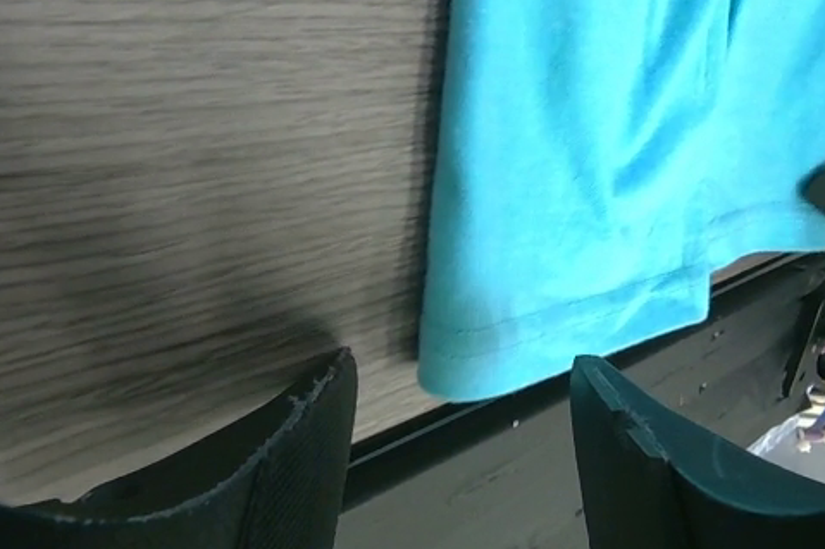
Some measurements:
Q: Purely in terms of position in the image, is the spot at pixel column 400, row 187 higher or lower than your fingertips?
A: higher
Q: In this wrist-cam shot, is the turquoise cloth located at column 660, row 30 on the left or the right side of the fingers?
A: right
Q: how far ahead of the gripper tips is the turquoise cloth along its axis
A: 8.1 centimetres
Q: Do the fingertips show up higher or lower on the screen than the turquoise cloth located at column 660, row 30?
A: lower
